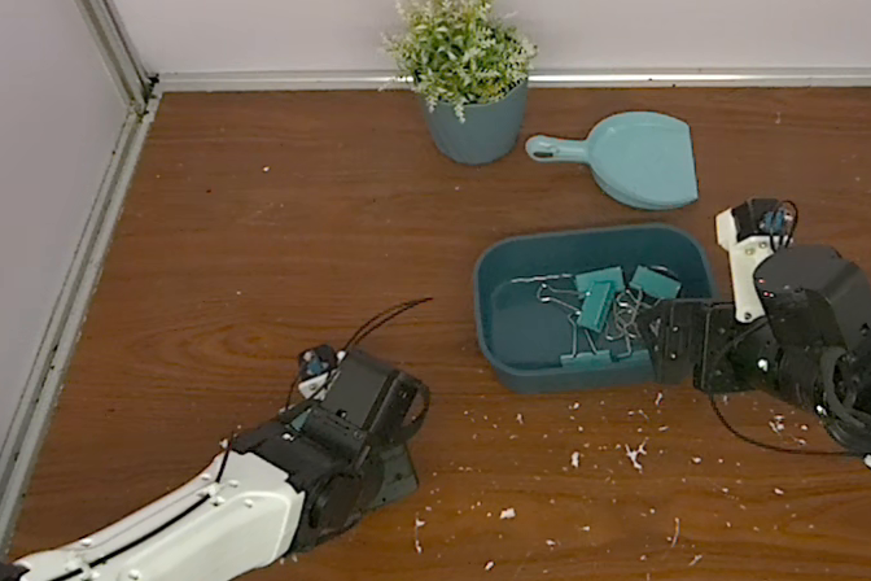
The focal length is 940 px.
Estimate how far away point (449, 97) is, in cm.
103.8
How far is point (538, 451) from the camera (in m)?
0.91
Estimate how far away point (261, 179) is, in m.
1.14
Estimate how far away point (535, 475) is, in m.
0.90
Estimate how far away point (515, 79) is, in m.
1.05
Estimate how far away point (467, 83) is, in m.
1.04
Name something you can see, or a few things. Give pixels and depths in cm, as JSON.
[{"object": "potted green plant", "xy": [456, 44], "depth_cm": 102.9}]
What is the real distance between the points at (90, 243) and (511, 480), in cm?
60.7
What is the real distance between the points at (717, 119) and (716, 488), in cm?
47.4
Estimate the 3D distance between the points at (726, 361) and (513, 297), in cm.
35.9
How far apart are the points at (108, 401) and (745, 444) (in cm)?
66.1
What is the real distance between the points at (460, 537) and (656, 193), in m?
0.45
